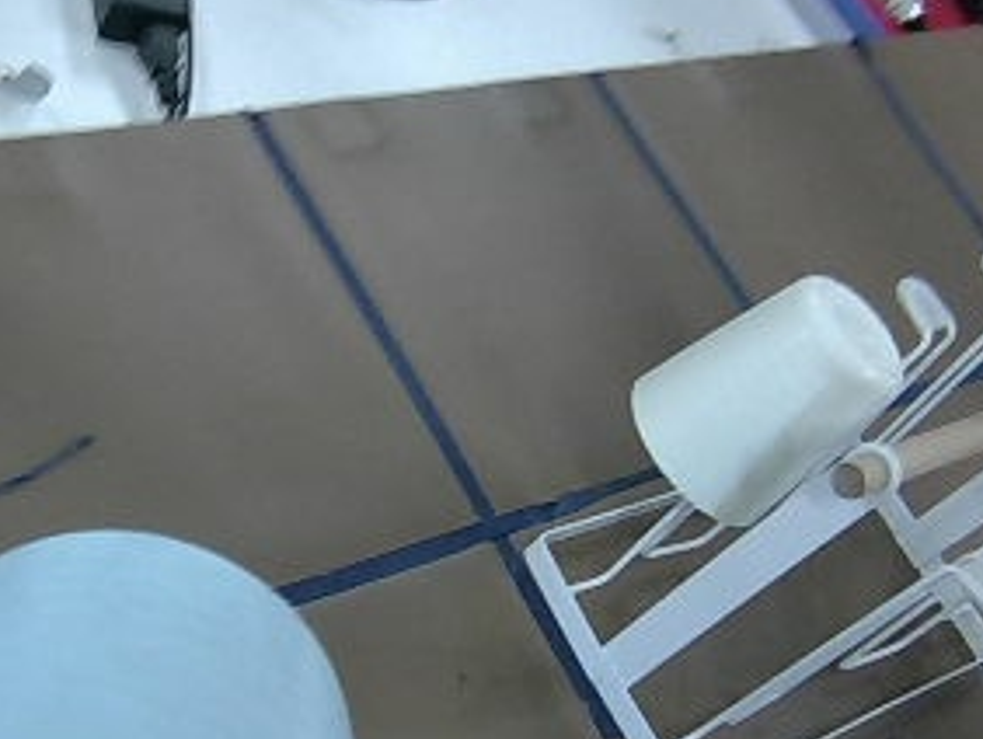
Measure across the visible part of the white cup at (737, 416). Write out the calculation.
Real size ≈ 9.6 cm
Opposite edges: (667, 473), (868, 312)
Size in the image = √((868 - 667)² + (473 - 312)²) = 258 px
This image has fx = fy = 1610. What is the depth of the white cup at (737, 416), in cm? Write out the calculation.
Distance = focal length · real size / size in the image = 1610 · 9.6 / 258 = 59.9 cm
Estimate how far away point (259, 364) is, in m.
0.732
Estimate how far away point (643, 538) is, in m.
0.758
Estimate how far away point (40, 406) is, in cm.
66.7
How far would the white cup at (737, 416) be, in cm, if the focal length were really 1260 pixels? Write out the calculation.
Distance = focal length · real size / size in the image = 1260 · 9.6 / 258 = 46.9 cm
